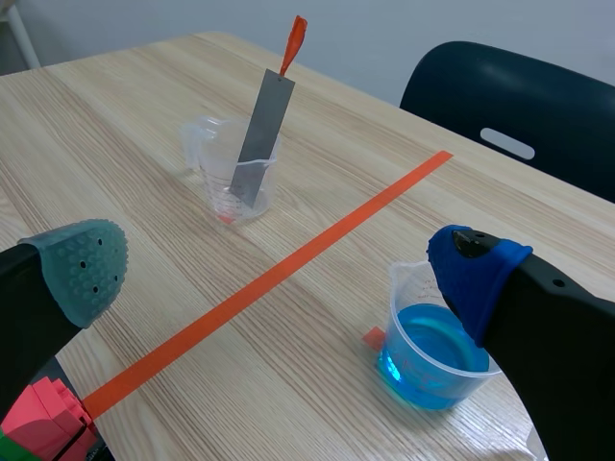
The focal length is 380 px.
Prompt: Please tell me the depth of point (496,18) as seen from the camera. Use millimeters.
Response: 1082

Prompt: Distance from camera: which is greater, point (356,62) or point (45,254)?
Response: point (356,62)

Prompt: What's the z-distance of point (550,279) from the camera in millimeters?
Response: 78

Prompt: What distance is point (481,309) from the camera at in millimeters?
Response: 93

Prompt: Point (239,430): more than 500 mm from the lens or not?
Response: no

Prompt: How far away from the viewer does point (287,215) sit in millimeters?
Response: 448

